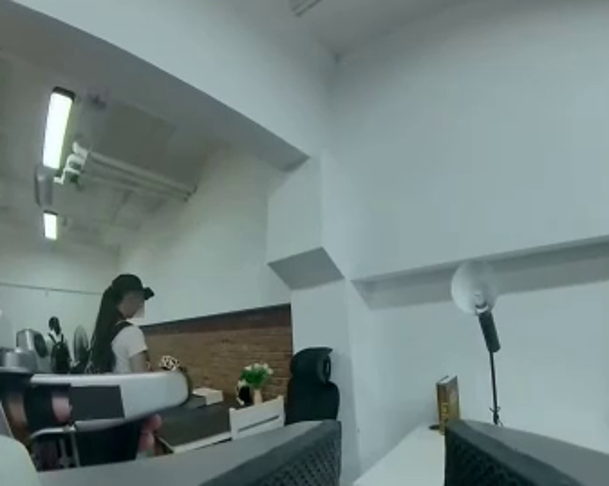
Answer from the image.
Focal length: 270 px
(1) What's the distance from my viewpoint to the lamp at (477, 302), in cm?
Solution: Estimated at 65.5 cm.
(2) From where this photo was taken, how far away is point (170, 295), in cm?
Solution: Point (170, 295) sits about 312.1 cm away.
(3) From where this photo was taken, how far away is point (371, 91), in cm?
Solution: 155.0 cm from the camera.
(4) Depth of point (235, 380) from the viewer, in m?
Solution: 2.154 m from the camera.
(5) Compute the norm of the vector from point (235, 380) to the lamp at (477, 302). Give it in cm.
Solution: That's roughly 207.8 cm.
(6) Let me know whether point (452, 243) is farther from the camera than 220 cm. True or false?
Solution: false
